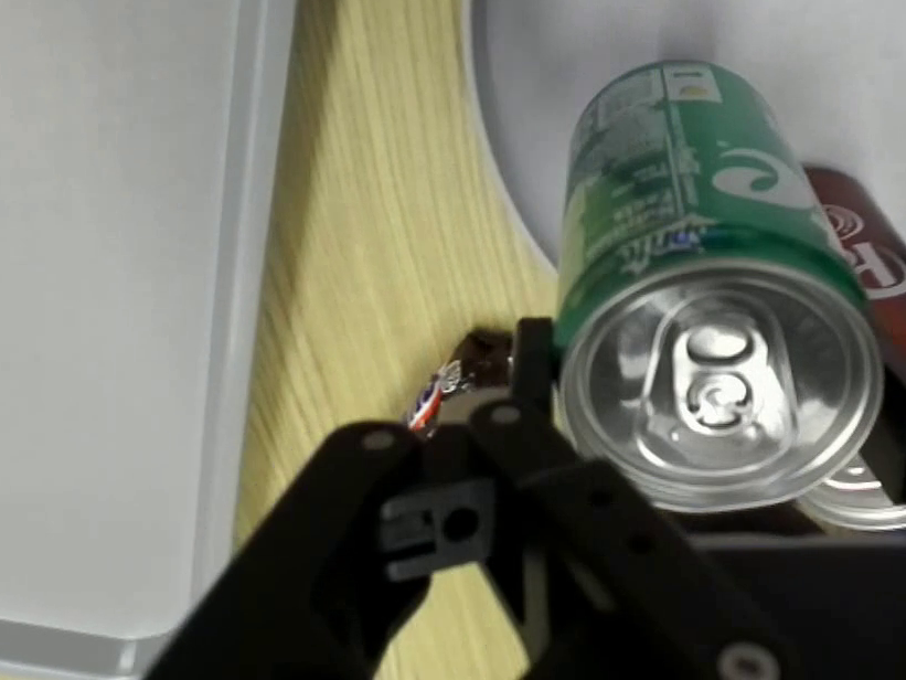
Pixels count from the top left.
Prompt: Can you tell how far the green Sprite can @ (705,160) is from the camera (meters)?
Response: 0.158

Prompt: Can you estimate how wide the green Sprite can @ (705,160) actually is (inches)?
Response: 2.0

